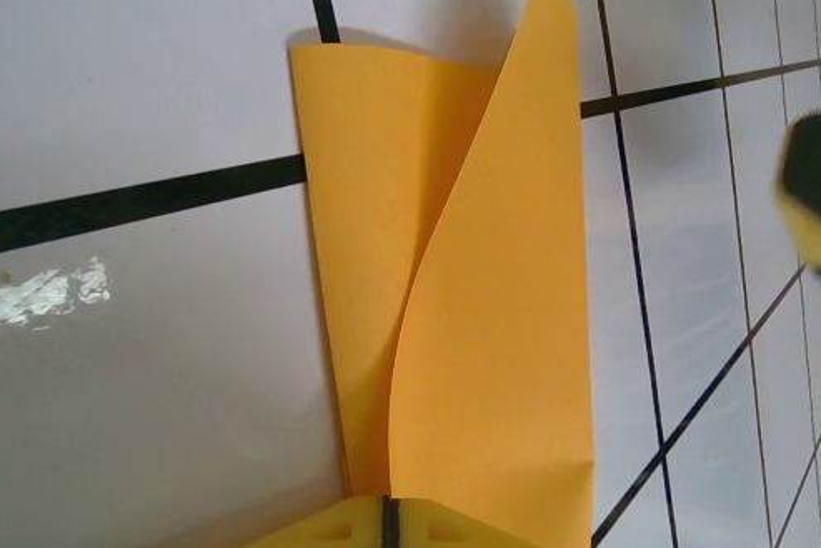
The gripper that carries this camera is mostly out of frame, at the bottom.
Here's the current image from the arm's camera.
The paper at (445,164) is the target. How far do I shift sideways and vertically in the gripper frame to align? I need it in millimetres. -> Right by 9 millimetres and up by 41 millimetres.
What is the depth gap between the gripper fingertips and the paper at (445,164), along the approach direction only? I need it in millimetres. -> Roughly 43 millimetres.
